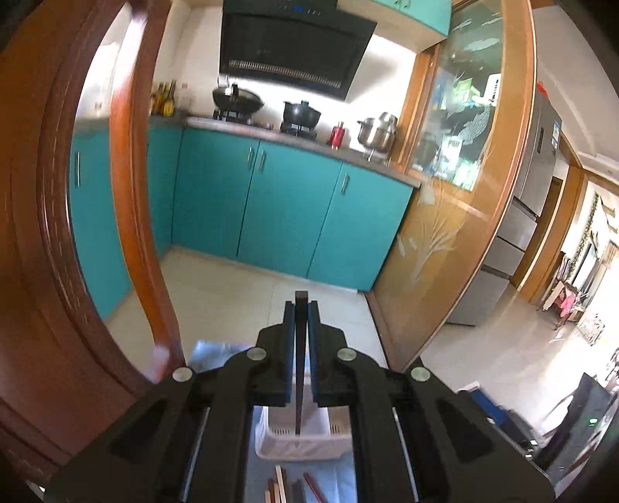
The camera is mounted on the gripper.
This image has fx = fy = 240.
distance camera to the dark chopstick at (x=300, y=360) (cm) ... 12
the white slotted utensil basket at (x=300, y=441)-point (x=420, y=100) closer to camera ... white slotted utensil basket at (x=300, y=441)
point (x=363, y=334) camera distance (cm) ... 115
